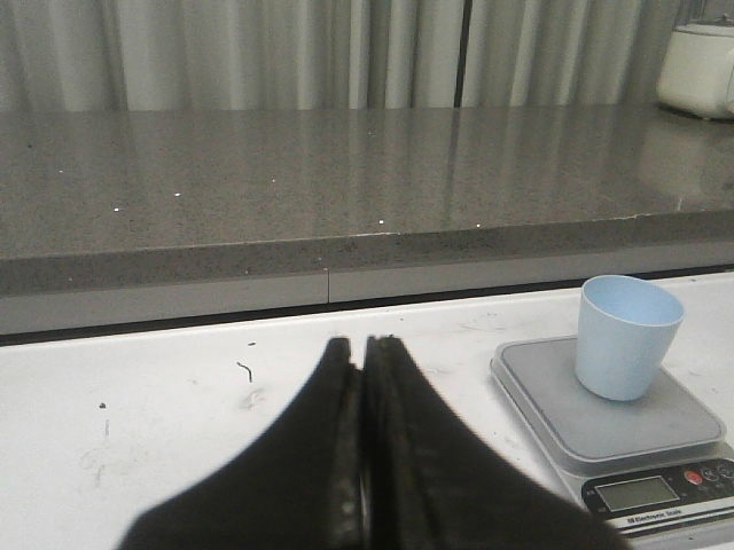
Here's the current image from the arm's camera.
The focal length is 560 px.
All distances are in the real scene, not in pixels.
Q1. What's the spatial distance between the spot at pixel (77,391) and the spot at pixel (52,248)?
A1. approx. 5.8 in

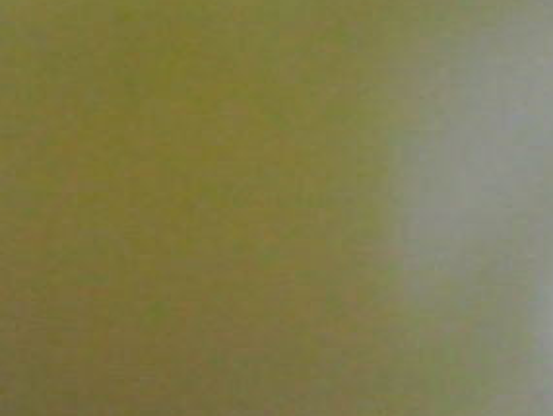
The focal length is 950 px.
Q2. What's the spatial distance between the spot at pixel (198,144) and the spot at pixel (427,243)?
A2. approx. 1.0 in

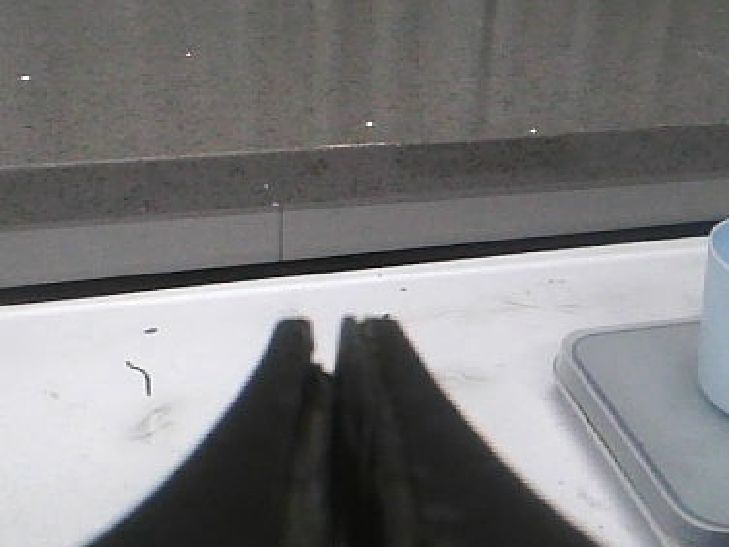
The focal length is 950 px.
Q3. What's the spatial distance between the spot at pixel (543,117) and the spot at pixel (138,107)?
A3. approx. 11.1 in

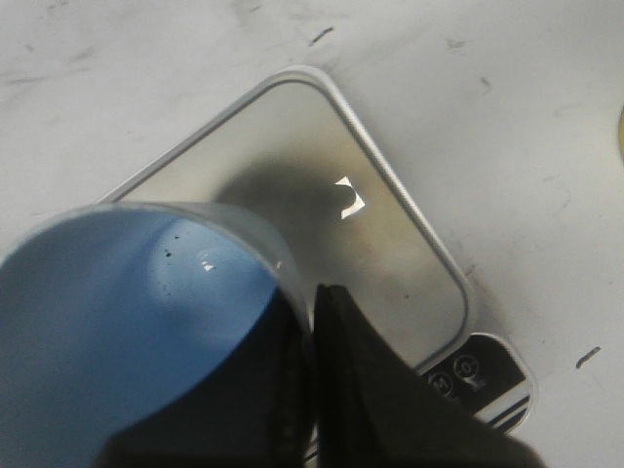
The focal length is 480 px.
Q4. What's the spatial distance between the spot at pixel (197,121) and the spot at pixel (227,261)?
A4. approx. 3.4 in

